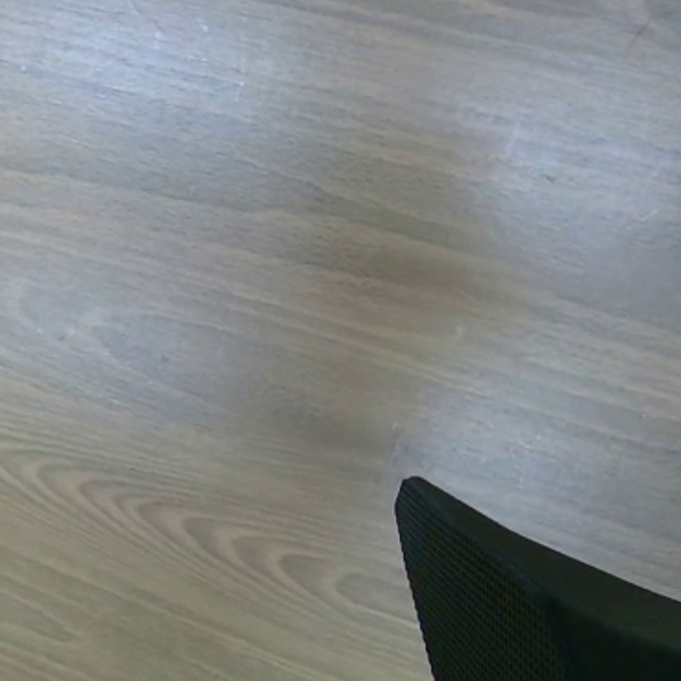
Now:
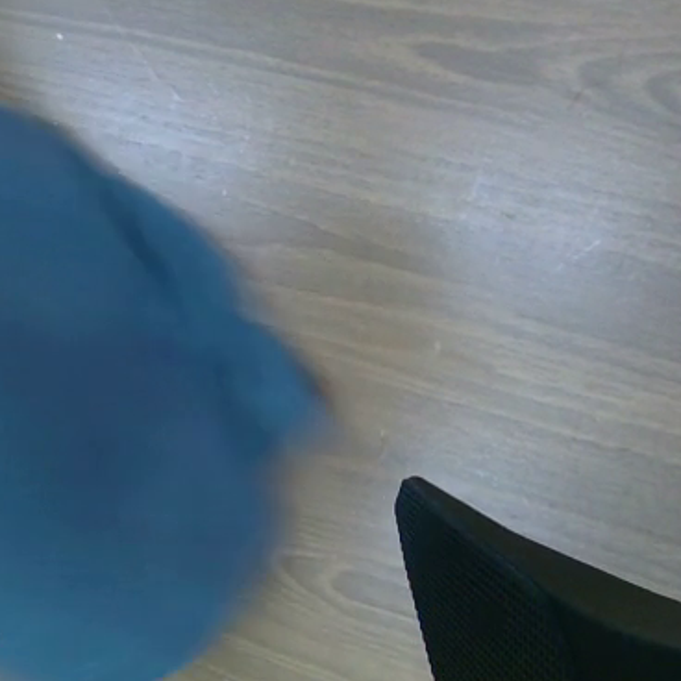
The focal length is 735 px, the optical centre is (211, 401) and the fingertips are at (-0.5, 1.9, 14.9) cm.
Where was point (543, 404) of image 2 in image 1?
[580, 398]
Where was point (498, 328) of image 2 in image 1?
[533, 311]
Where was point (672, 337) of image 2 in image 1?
out of view
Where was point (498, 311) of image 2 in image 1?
[533, 291]
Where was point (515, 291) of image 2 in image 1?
[554, 268]
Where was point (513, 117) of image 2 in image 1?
[560, 57]
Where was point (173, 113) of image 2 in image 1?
[156, 55]
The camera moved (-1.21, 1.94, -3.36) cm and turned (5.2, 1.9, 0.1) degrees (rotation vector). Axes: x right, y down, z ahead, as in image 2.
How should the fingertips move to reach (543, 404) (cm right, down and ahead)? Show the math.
Same point in image 1: (580, 398)
Lens distortion: small
With the camera's turn undone = (580, 398) rotated by (-5.2, -1.9, -0.1) degrees = (551, 464)
Parallax in y = 464 − 404 = 60 px
Pixels from centre = 464 − 401 = 63 px
Depth = (focal length × move down − pixels from centre × move ahead) / parallax = (735 × 1.94 − 63 × (-3.36)) / 60 = (1425.9 − (-211.68)) / 60 = 1637.58 / 60 = 27.3 cm
Right of the camera = (x − centre x) × depth / focal length = (543 − 211) × 27.3 / 735 = 12.3 cm
Down from the camera = (y − centre y) × depth / focal length = (404 − 401) × 27.3 / 735 = 0.1 cm
From the fingertips = (right, down, depth) − fingertips = (12.3, 0.1, 27.3) − (-0.5, 1.9, 14.9) = (12.8, -1.8, 12.4) cm
Between the fingers? no
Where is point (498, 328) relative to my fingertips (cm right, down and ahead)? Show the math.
Same point in image 1: (533, 311)
Lens distortion: small
With the camera's turn undone = (533, 311) rotated by (-5.2, -1.9, -0.1) degrees = (502, 378)
Parallax in y = 378 − 328 = 50 px
Pixels from centre = 378 − 401 = -23 px
Depth = (focal length × move down − pixels from centre × move ahead) / parallax = (735 × 1.94 − (-23) × (-3.36)) / 50 = (1425.9 − 77.28) / 50 = 1348.62 / 50 = 27.0 cm
Right of the camera = (x − centre x) × depth / focal length = (498 − 211) × 27.0 / 735 = 10.5 cm
Down from the camera = (y − centre y) × depth / focal length = (328 − 401) × 27.0 / 735 = -2.7 cm
From the fingertips = (right, down, depth) − fingertips = (10.5, -2.7, 27.0) − (-0.5, 1.9, 14.9) = (11.0, -4.6, 12.1) cm
Between the fingers? no
